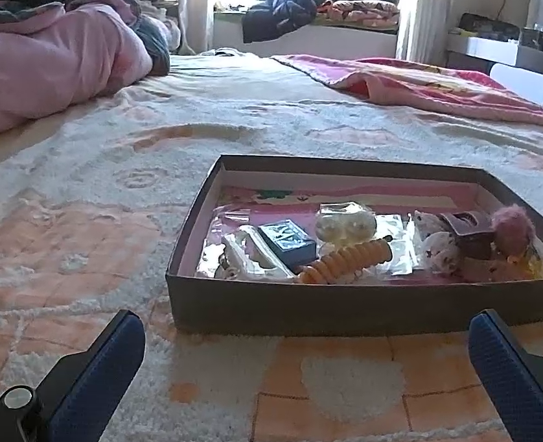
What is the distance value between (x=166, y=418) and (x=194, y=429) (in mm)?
15

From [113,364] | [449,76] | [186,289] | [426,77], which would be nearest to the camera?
[113,364]

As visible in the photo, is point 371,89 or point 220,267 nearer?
point 220,267

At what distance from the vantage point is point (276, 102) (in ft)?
2.656

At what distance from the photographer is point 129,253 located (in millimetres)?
311

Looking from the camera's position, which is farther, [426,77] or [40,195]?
[426,77]

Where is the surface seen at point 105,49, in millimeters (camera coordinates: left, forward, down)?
(384, 793, -381)

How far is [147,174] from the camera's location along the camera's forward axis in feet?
1.540

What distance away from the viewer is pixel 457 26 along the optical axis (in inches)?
105.56

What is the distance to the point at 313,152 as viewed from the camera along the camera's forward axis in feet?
1.814

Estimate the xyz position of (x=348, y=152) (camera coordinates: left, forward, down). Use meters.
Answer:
(-0.109, 0.557, -0.098)

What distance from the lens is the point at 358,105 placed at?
0.807 meters

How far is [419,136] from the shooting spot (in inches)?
25.86

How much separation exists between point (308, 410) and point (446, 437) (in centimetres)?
7.1

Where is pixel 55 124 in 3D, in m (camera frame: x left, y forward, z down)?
(0.404, 0.649, -0.173)

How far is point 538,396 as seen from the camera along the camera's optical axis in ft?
0.211

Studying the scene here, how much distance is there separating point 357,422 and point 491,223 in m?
0.189

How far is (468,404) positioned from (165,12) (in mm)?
2478

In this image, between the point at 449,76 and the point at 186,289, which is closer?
the point at 186,289

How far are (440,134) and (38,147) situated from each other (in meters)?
0.692

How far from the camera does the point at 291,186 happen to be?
1.404ft

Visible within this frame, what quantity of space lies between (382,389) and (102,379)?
15.4 centimetres

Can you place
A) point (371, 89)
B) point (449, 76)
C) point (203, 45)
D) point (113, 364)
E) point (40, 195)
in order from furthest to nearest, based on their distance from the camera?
point (203, 45), point (449, 76), point (371, 89), point (40, 195), point (113, 364)
